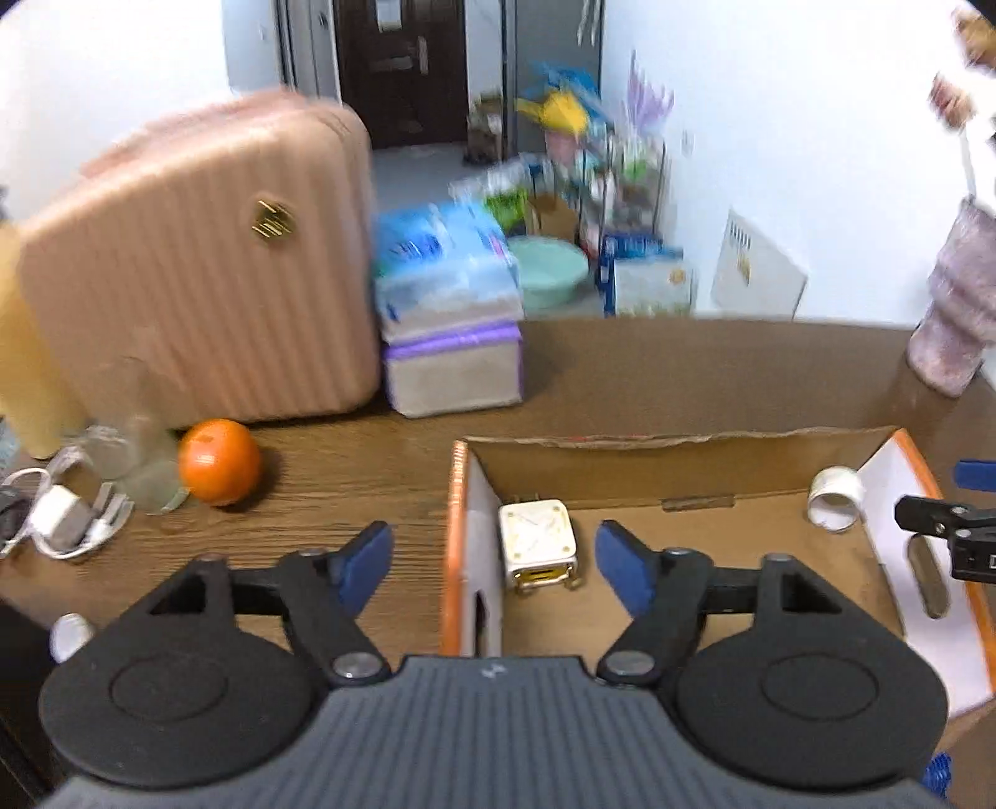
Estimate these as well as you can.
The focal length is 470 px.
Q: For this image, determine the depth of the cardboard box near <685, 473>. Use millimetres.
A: 292 millimetres.
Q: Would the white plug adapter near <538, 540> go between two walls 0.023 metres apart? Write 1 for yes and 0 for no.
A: 0
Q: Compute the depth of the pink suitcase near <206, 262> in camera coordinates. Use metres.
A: 0.244 metres.
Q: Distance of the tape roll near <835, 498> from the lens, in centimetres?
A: 27.2 centimetres.
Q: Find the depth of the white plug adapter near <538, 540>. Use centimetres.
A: 25.3 centimetres.
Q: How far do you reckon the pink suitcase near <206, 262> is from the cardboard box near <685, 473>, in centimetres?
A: 34.4 centimetres.
